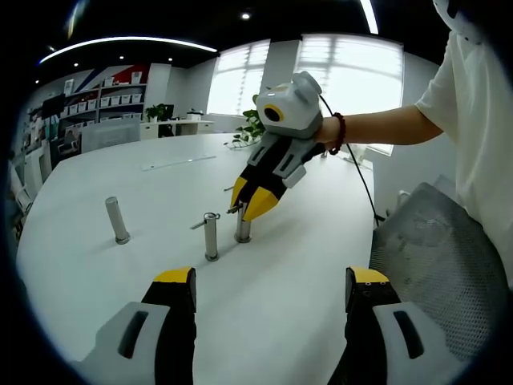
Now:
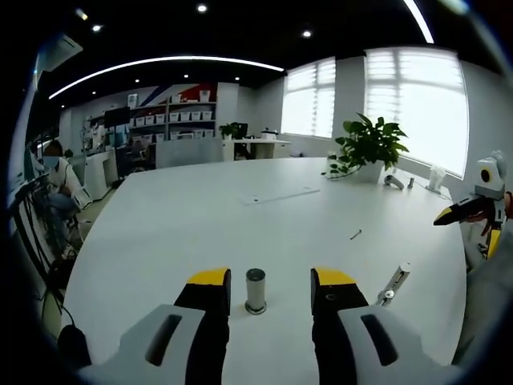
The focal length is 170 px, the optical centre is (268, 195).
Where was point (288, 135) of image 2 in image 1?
[213, 116]
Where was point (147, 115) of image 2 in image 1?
[80, 102]
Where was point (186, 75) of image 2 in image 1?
[121, 57]
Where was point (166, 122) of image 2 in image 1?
[97, 108]
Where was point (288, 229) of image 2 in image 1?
[170, 184]
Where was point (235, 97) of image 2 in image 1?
[166, 78]
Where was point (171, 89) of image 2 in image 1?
[106, 72]
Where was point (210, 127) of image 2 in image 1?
[138, 111]
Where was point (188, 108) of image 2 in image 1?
[119, 92]
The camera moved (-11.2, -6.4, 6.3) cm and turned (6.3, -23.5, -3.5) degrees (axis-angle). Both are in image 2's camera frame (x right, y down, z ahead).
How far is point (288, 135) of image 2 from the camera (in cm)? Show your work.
In image 1: (213, 116)
Lens distortion: too large to triangulate
Depth by eye ≈ 388.3 cm
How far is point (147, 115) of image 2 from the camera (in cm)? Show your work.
In image 1: (80, 102)
Lens distortion: too large to triangulate
Depth by eye ≈ 356.6 cm
